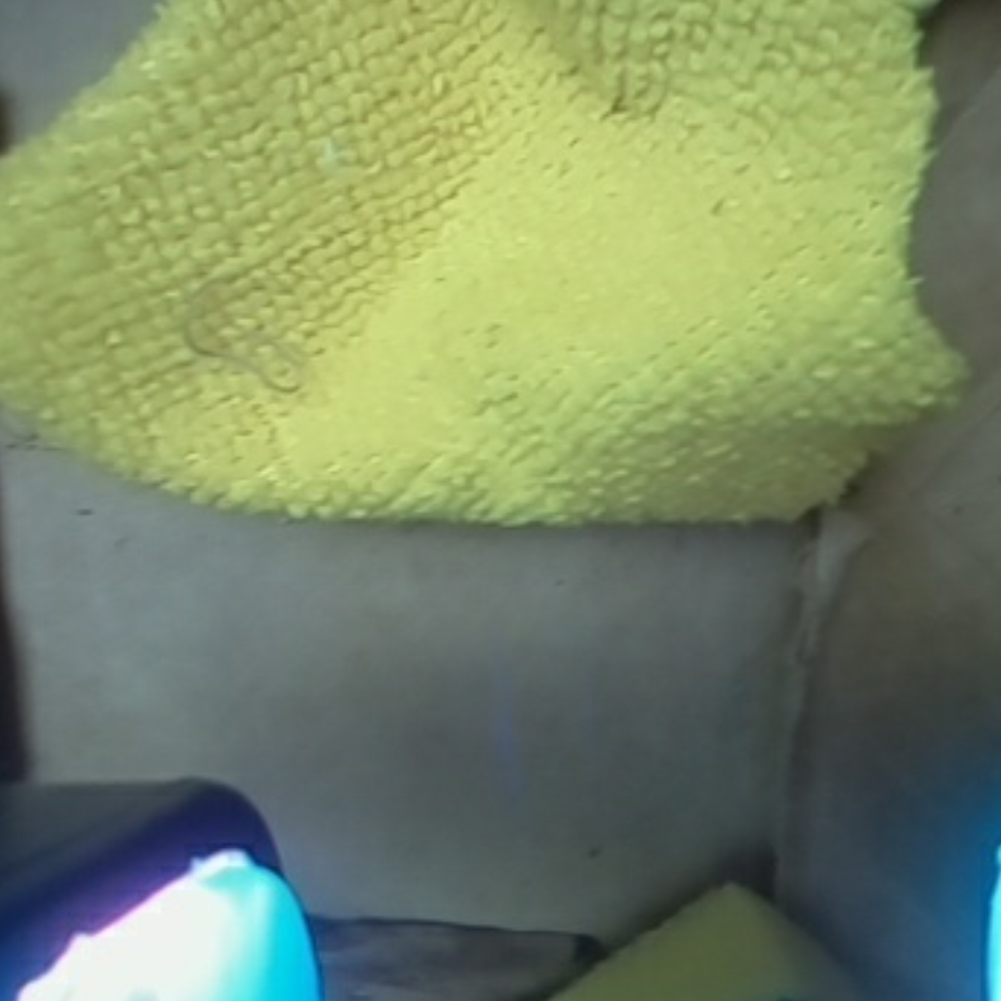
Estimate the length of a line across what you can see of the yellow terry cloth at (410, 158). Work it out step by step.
Actual span ≈ 7.6 cm
Opposite edges: (7, 158), (929, 158)
Span in the image = 929 - 7 = 922 px
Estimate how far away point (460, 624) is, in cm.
12.4
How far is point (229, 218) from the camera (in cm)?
8.5
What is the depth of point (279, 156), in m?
0.085
